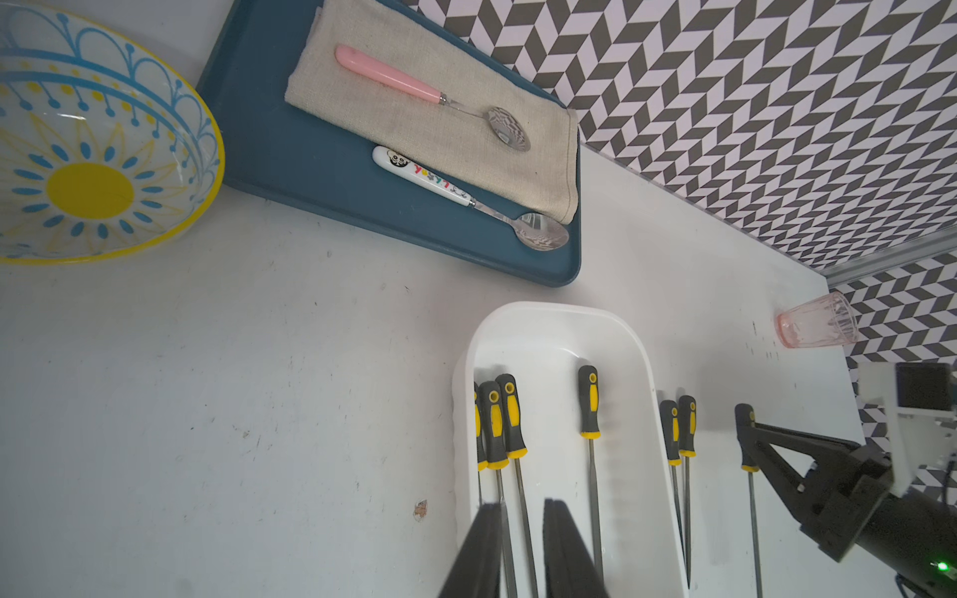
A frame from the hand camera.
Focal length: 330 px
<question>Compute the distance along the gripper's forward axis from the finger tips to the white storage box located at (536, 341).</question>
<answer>Around 8.4in to go.</answer>
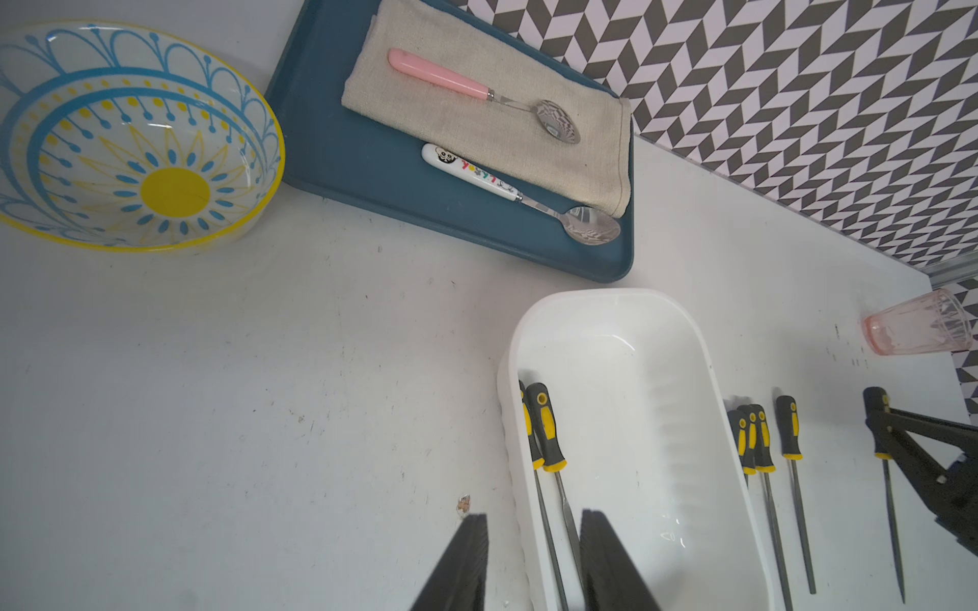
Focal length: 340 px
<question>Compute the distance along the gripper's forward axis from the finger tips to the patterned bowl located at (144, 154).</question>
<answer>Around 7.2in to go.</answer>
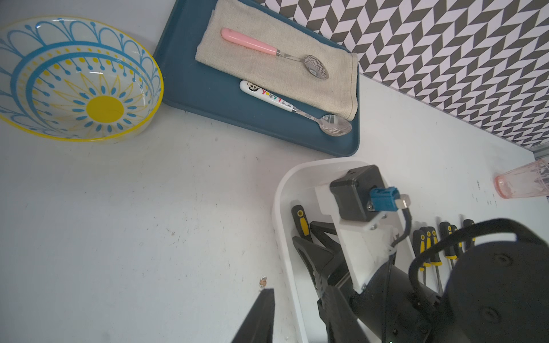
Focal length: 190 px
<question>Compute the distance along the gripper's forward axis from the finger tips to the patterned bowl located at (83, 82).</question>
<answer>Around 7.4in to go.</answer>
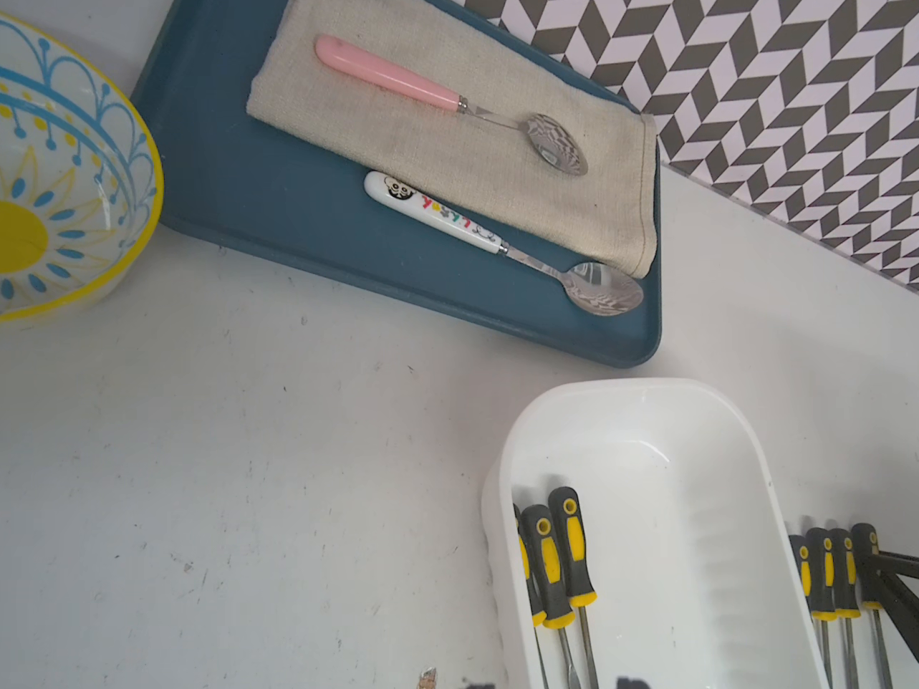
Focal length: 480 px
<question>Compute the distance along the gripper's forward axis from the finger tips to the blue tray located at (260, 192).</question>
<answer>Around 9.3in to go.</answer>
